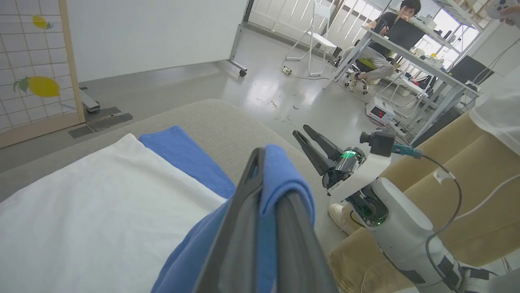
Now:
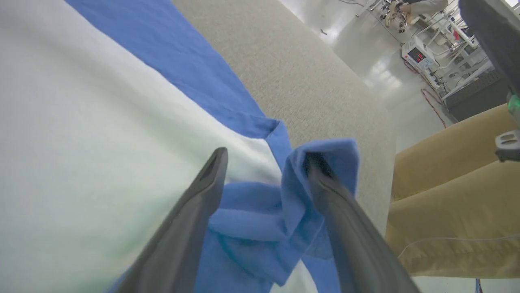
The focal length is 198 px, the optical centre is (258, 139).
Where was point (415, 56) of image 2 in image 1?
[377, 113]
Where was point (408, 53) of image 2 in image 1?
[371, 111]
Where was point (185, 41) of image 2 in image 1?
[202, 160]
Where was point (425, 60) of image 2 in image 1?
[386, 115]
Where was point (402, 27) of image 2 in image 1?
[365, 89]
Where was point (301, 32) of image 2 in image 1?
[259, 137]
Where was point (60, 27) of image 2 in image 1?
[161, 164]
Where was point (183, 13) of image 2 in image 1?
[200, 145]
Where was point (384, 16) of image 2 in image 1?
[347, 84]
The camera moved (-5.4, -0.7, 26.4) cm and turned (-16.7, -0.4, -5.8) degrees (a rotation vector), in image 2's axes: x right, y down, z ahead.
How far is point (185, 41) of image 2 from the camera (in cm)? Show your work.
Match in image 1: (202, 160)
Lens distortion: small
With the camera's turn undone = (202, 160) rotated by (16.7, 0.4, 5.8) degrees = (204, 96)
Parallax in y = 96 - 41 = 55 px
Pixels from centre = 96 - 139 = -43 px
Depth = (focal length · move down - pixels from centre · move ahead) / parallax = (198 · (-0.7) - (-43) · 26.4) / 55 = (-138.6 - (-1135.2)) / 55 = 996.6 / 55 = 18.1 cm
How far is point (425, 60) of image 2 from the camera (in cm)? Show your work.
Match in image 1: (386, 115)
Lens distortion: too large to triangulate
Estimated depth ≈ 200.1 cm
